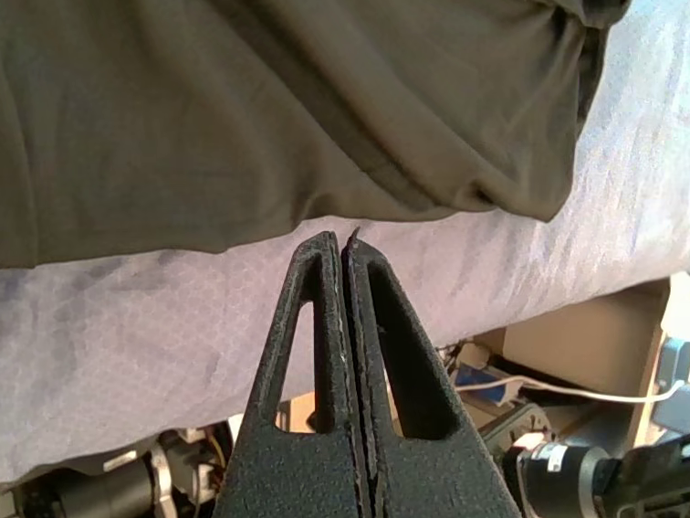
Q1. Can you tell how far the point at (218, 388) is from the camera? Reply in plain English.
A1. Roughly 0.322 m from the viewpoint.

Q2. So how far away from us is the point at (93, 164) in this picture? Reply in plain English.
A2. I'd estimate 0.202 m.

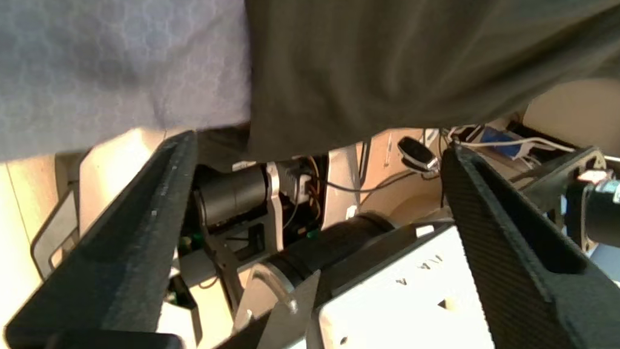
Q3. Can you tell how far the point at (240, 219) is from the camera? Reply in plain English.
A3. Roughly 0.666 m from the viewpoint.

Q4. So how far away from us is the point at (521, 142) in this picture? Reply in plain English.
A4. I'd estimate 1.351 m.

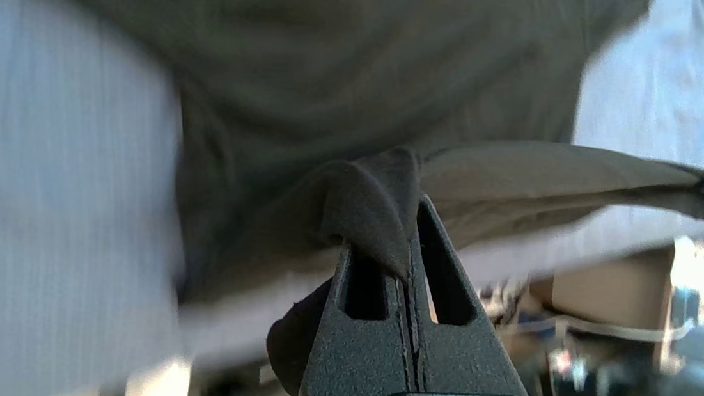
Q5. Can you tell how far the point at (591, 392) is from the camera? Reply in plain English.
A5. Roughly 0.557 m from the viewpoint.

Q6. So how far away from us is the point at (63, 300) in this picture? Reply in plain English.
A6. I'd estimate 0.226 m.

